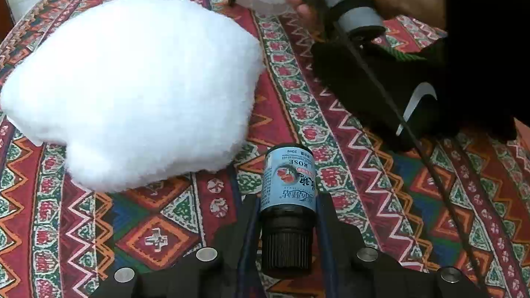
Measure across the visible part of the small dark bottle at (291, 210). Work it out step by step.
Physical span ≈ 2.4 cm
Endpoints: (260, 210), (315, 211)
Span in pixels = √((315 − 260)² + (211 − 210)²) = 55 px
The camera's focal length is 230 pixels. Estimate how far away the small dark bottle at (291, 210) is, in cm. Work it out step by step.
Distance from the camera = focal length × physical span / span in pixels = 230 × 2.4 / 55 = 10.0 cm
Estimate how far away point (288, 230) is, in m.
0.091
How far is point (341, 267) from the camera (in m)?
0.064
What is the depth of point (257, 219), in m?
0.094
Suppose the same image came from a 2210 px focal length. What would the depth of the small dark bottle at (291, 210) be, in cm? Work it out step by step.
Distance from the camera = focal length × physical span / span in pixels = 2210 × 2.4 / 55 = 96.4 cm
